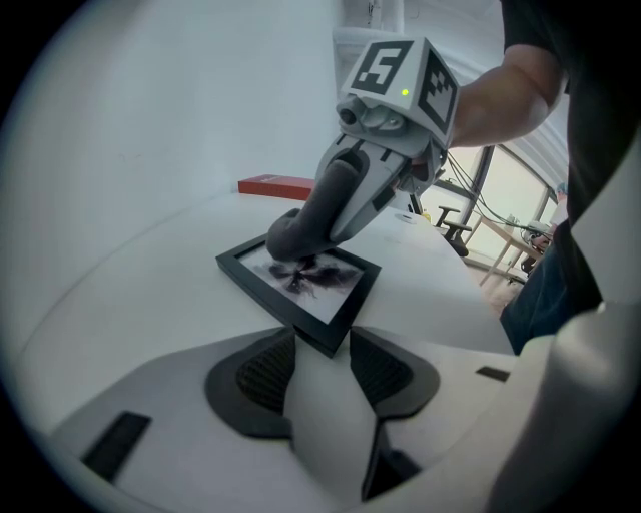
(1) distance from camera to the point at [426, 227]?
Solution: about 35.9 centimetres
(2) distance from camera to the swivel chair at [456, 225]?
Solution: about 95.1 centimetres
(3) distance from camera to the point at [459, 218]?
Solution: about 167.7 centimetres
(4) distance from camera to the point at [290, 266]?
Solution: about 16.2 centimetres
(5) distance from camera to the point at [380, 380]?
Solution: about 6.1 centimetres
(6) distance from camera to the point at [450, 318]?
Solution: about 13.0 centimetres
